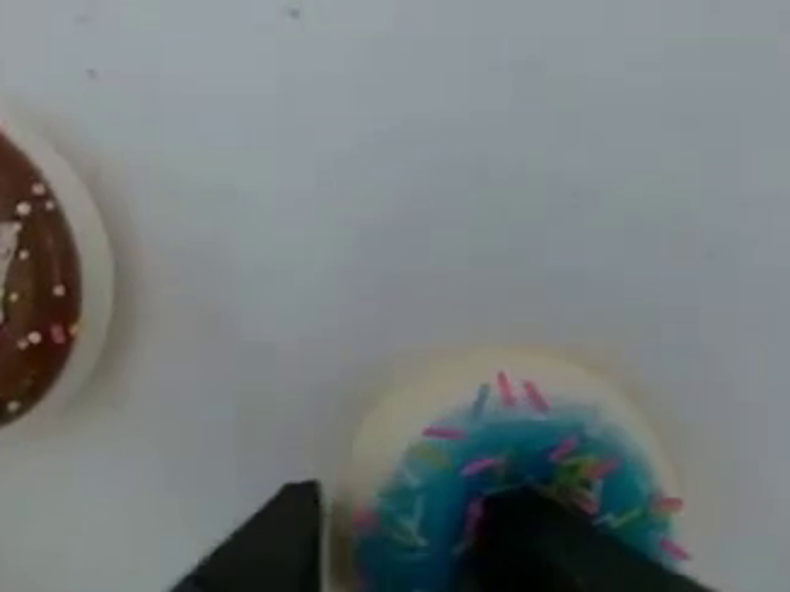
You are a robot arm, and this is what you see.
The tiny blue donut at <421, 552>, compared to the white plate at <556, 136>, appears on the left side in the image.
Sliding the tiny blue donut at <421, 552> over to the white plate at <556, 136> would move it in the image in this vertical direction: up.
